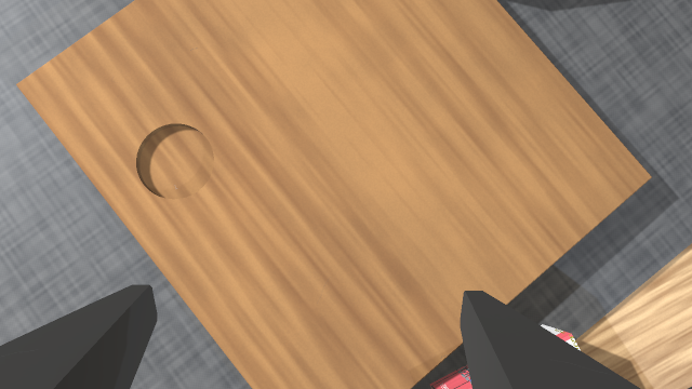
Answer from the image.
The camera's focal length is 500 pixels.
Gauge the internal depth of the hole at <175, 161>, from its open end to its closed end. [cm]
0.4
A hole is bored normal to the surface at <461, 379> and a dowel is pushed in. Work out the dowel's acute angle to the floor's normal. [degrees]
90
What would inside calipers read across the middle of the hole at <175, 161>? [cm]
3.3
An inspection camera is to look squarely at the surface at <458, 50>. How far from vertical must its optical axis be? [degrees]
0
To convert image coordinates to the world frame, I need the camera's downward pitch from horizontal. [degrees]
83
